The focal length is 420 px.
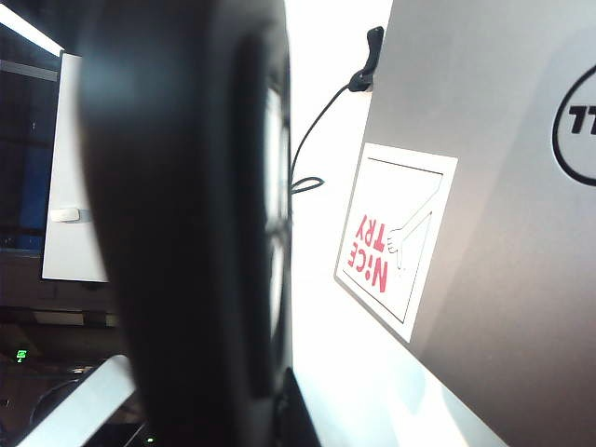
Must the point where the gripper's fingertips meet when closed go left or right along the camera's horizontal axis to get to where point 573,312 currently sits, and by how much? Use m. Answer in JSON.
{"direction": "right", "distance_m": 0.092}

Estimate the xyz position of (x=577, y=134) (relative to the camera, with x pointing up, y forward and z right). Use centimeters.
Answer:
(2.8, 13.8, 8.9)

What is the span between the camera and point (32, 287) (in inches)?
152.51

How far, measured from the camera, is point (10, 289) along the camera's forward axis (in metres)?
3.836

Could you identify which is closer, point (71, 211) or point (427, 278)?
point (427, 278)

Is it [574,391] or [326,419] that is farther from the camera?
[326,419]

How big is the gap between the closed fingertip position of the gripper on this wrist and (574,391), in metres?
0.098

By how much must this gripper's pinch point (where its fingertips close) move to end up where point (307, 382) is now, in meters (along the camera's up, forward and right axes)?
(-0.098, 0.261, 0.013)

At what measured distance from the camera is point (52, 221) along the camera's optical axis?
2.466 meters

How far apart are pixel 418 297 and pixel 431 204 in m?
0.045

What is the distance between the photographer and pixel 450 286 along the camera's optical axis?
0.607 ft

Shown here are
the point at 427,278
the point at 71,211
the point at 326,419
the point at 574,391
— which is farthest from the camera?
the point at 71,211

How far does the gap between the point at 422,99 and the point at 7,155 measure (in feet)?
14.047

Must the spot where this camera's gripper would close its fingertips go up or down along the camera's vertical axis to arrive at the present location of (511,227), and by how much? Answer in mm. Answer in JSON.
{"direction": "up", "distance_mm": 35}

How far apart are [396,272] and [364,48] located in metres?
0.202

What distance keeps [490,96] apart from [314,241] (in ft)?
0.756

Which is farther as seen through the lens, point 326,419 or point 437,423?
point 326,419

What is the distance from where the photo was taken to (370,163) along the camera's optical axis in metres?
0.267

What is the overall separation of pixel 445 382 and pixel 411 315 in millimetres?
36

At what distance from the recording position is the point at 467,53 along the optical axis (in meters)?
0.194

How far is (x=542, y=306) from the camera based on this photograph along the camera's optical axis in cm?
14.2

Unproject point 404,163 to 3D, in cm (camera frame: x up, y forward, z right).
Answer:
(3.2, 23.0, 5.5)

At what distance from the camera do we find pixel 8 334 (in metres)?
3.944

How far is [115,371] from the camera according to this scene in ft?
0.586

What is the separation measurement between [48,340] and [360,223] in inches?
182.48

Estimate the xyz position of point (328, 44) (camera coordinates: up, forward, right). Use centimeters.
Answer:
(17.6, 42.0, 2.5)

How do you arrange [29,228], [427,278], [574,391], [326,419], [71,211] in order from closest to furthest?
1. [574,391]
2. [427,278]
3. [326,419]
4. [71,211]
5. [29,228]
